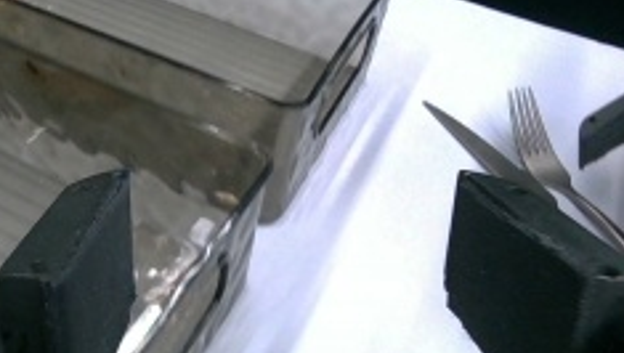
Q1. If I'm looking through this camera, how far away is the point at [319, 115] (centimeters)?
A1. 27cm.

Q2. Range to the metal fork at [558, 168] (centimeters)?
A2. 34cm.

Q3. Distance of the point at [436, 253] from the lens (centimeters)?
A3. 29cm.

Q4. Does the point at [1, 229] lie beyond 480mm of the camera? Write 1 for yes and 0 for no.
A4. 0

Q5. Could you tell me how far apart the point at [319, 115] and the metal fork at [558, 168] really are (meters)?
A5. 0.15m.

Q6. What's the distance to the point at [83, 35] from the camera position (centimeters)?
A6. 24cm.

